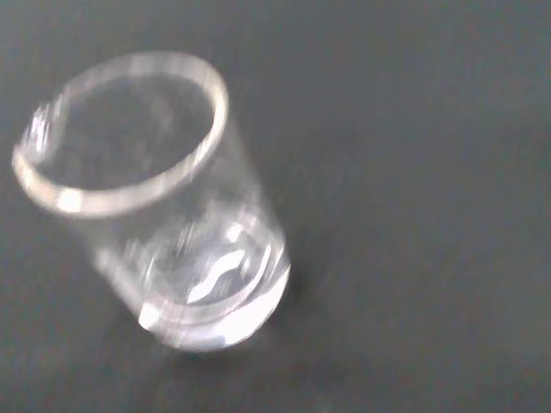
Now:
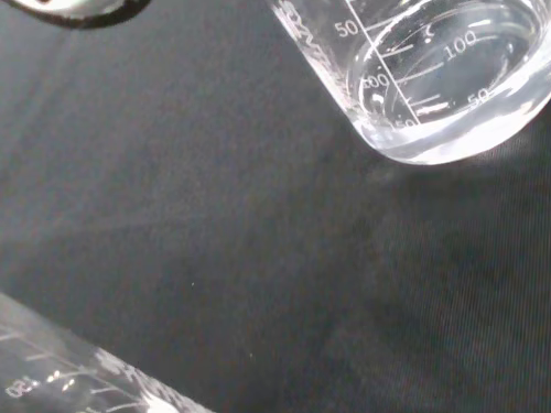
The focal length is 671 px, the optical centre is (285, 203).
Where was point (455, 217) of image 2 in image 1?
[212, 393]
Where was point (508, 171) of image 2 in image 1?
[249, 359]
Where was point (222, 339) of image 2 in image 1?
out of view
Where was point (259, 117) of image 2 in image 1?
[54, 281]
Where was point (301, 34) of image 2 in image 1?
[110, 267]
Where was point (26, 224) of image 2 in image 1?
out of view
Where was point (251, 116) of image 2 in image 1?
[47, 279]
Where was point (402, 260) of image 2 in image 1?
out of view
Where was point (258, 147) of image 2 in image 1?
[54, 310]
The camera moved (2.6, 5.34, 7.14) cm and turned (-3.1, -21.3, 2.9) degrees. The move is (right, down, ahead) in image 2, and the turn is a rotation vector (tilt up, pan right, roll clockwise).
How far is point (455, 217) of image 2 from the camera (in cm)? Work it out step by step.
Match in image 1: (212, 393)
Lens distortion: small
Without the rotation = (212, 393) rotated by (3.1, 21.3, -2.9) degrees = (474, 356)
Parallax in y = 356 - 217 = 139 px
Pixels from centre = 356 - 203 = 153 px
Depth = (focal length * move down - pixels from centre * move ahead) / parallax = (671 * 5.34 - 153 * 7.14) / 139 = (3583.14 - 1092.42) / 139 = 2490.72 / 139 = 17.9 cm
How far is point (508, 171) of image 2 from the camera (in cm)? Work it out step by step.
Match in image 1: (249, 359)
Lens distortion: small
Without the rotation = (249, 359) rotated by (3.1, 21.3, -2.9) degrees = (512, 323)
Parallax in y = 323 - 171 = 152 px
Pixels from centre = 323 - 203 = 120 px
Depth = (focal length * move down - pixels from centre * move ahead) / parallax = (671 * 5.34 - 120 * 7.14) / 152 = (3583.14 - 856.8) / 152 = 2726.34 / 152 = 17.9 cm
